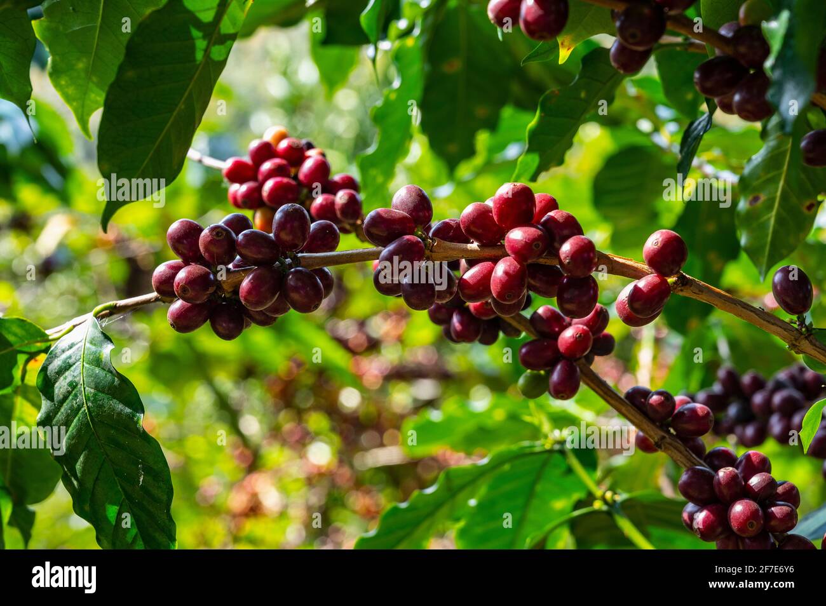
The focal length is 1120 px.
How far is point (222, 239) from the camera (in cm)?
37.4
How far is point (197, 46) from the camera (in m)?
0.408
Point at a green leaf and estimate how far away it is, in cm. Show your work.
Position in the image: (107, 444)
Edge pixels: (67, 335), (145, 547)
Apparent span = sqrt((145 - 67)^2 + (547 - 335)^2) = 226 px
Real span ≈ 8.0 cm
Distance = focal length * real span / apparent span = 1120 * 8.0 / 226 = 39.6 cm
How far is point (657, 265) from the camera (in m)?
0.353
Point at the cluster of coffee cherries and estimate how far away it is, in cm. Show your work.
Position in the image: (253, 262)
Edge pixels: (155, 291), (337, 246)
Apparent span = sqrt((337 - 155)^2 + (291 - 246)^2) = 187 px
Real span ≈ 6.3 cm
Distance = focal length * real span / apparent span = 1120 * 6.3 / 187 = 37.7 cm
